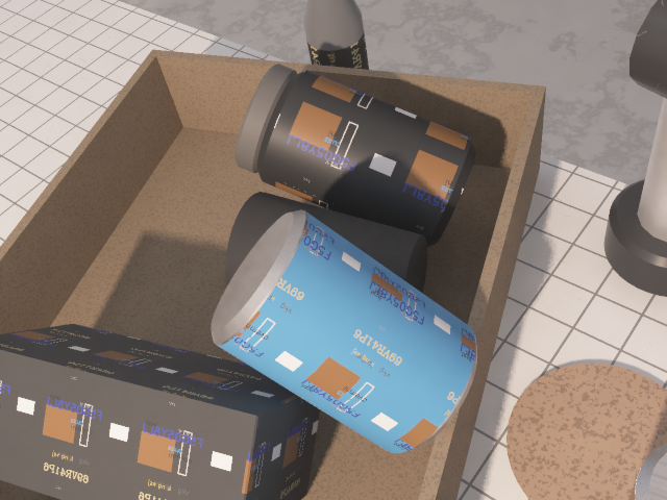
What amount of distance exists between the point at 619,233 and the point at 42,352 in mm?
337

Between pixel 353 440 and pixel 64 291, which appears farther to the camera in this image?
pixel 64 291

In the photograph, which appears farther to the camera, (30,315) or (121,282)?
(121,282)

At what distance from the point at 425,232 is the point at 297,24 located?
1.90 metres

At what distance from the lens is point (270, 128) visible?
0.46m

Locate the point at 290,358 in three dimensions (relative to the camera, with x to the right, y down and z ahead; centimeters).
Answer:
(-1.9, 4.7, 33.4)

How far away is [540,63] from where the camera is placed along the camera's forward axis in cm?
197.2

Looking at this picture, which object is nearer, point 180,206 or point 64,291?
point 64,291

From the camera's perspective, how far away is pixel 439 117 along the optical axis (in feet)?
1.79

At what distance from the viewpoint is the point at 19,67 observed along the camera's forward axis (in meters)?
0.75

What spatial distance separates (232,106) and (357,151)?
0.19m

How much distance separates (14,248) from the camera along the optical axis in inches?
18.99

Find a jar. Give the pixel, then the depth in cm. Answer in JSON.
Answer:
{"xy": [353, 152], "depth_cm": 45.1}

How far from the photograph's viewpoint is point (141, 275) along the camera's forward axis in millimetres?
546

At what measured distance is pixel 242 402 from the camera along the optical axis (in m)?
0.35

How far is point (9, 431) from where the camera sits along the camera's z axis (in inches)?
14.93

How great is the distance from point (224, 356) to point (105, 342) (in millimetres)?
83

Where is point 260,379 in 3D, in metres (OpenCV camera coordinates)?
(-0.038, 0.068, 0.403)

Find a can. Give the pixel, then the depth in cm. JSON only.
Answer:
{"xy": [346, 334], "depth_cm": 33.2}
